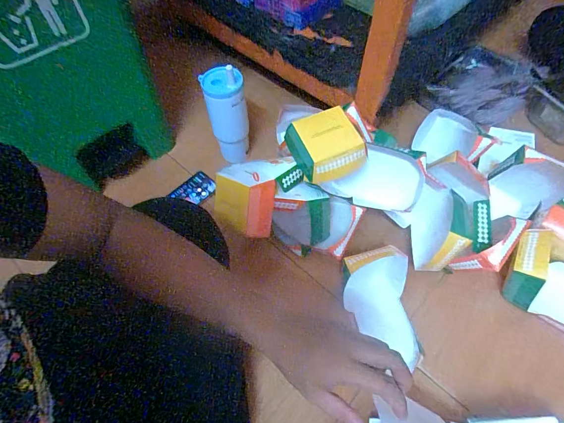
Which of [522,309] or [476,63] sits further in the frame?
[476,63]

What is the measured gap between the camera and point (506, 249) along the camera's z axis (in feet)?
1.714

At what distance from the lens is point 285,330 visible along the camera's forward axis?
0.605 m

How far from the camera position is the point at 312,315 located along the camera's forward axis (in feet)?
2.062

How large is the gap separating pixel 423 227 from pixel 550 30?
826 millimetres

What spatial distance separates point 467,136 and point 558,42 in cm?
48.3

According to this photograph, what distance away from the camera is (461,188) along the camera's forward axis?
672 mm

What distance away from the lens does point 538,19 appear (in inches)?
38.94

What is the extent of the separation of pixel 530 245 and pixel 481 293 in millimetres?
127

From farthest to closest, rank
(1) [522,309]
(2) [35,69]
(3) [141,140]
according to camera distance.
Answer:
1. (3) [141,140]
2. (1) [522,309]
3. (2) [35,69]

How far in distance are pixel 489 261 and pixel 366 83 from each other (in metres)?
0.456

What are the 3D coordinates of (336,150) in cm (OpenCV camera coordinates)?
(8.9, -9.9, 54.3)

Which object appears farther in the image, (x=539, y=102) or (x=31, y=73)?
(x=539, y=102)

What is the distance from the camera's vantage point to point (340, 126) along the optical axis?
0.559 meters

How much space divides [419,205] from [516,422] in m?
0.361

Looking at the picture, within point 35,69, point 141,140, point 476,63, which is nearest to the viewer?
point 35,69

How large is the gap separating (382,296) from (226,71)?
0.536 meters

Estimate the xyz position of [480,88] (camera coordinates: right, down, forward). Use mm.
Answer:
(531, -327, 892)

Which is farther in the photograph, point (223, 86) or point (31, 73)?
point (223, 86)

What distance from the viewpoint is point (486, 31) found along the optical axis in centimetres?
100.6

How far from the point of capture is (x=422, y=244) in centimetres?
66.1

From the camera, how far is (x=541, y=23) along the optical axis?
98.8 cm

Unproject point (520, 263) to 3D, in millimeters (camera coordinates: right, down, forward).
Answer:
(417, 91, 585)
